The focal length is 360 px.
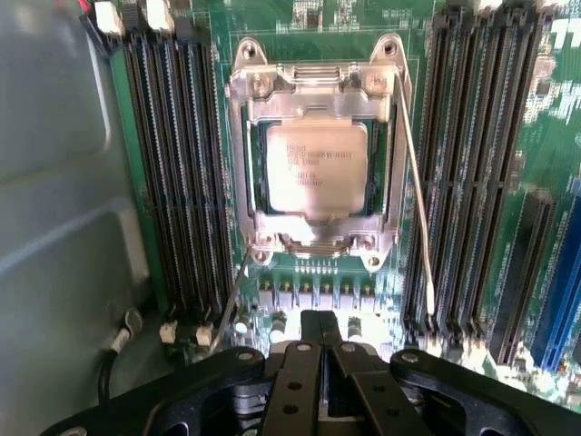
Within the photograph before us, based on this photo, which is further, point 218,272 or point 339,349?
point 218,272

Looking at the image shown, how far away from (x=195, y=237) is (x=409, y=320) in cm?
11.7

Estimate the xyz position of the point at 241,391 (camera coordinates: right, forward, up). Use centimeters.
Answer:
(-1.3, 9.5, -4.5)

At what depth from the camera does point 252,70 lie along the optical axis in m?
0.146

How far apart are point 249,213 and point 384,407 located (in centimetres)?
11.4

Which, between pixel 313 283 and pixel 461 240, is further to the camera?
pixel 313 283

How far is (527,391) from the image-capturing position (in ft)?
0.645

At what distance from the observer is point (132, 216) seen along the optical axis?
0.184 metres

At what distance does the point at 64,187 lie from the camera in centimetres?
13.7

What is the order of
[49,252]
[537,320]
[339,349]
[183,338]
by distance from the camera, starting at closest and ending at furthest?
[339,349]
[49,252]
[537,320]
[183,338]

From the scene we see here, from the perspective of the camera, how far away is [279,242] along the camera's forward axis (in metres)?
0.173

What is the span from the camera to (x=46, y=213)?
129 mm

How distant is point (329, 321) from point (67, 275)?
106 mm

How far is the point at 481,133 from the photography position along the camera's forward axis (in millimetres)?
145

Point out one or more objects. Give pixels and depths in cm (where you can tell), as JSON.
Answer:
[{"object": "cpu", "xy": [316, 168], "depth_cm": 15.5}, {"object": "thin wire lever", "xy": [417, 183]}]

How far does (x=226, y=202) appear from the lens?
17.5cm

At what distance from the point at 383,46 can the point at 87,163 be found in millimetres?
130

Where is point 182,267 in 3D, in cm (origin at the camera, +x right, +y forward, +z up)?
(-5.8, 19.0, -2.4)
